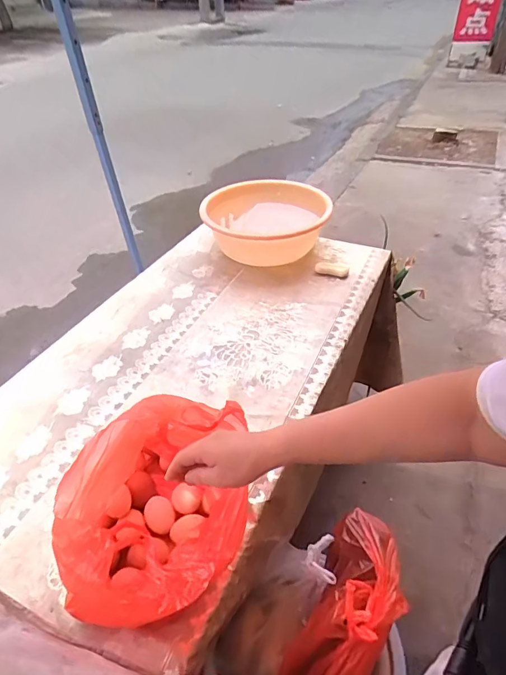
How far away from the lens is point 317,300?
108.0 cm

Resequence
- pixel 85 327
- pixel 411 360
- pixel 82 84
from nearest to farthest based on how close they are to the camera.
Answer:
pixel 85 327 < pixel 82 84 < pixel 411 360

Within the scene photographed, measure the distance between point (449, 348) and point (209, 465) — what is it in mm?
1840

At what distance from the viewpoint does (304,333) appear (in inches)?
38.35

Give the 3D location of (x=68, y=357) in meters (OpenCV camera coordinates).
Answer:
(-0.430, 0.046, 0.977)

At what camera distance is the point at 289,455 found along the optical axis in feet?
1.410

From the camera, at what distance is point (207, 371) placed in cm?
89.2

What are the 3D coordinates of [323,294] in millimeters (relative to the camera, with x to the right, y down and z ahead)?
(185, -113, 1098)

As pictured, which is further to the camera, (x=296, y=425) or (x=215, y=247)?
(x=215, y=247)

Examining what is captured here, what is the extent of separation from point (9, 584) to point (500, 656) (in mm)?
621

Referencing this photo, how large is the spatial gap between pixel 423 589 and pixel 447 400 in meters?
1.028

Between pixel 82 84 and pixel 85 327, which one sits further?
pixel 82 84

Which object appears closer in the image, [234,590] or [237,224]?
[234,590]

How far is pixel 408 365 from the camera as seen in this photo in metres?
2.010

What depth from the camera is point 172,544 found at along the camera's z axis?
0.602m

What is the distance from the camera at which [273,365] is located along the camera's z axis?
0.901m

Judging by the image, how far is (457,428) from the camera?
0.380m

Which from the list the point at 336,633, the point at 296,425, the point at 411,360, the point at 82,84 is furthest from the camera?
the point at 411,360

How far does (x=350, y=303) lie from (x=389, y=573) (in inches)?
23.81

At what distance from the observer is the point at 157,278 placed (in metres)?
1.192

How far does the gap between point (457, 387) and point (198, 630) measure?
1.451 feet

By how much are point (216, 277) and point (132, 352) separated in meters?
0.361

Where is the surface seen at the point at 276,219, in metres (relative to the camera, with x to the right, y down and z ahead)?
(0.077, -0.392, 1.392)
